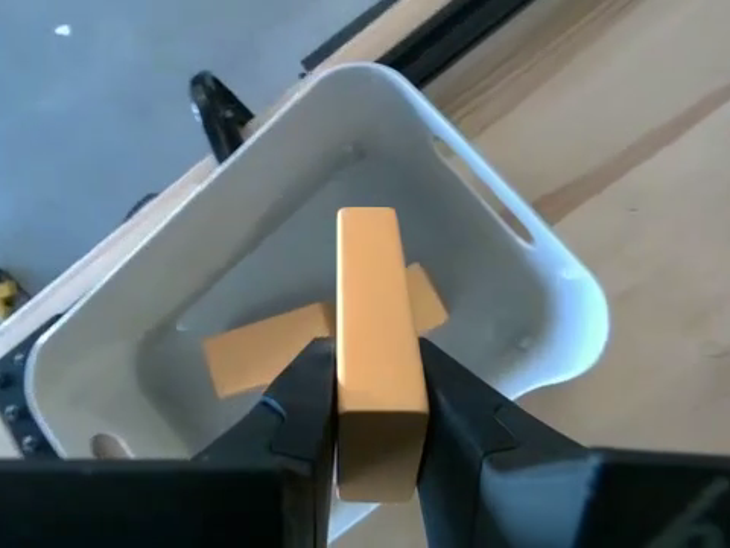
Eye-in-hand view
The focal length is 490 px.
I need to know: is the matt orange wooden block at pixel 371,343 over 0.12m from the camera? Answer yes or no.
No
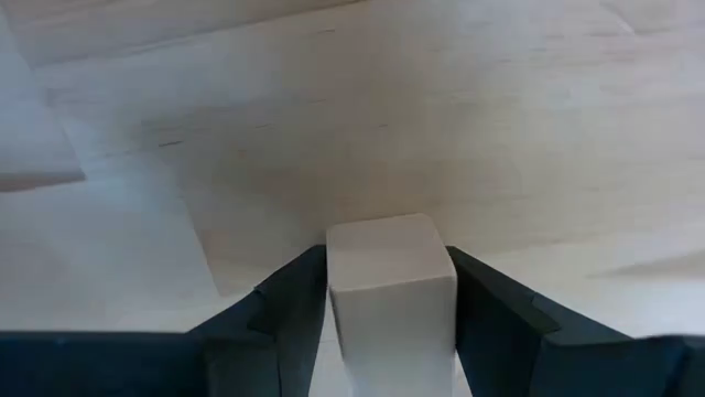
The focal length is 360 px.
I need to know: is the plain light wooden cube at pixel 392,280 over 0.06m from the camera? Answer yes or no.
Yes
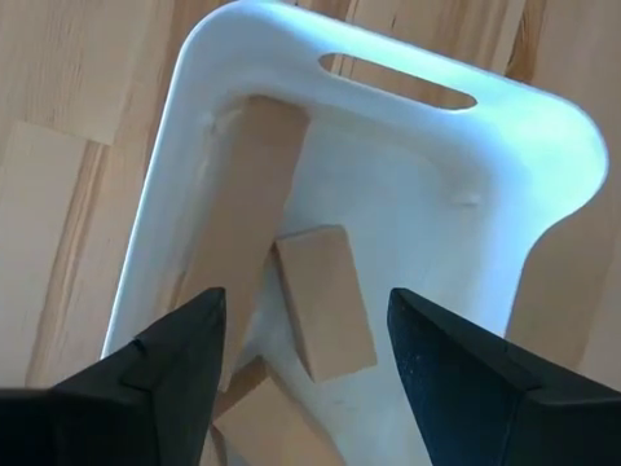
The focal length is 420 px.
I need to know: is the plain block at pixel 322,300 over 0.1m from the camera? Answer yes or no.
Yes
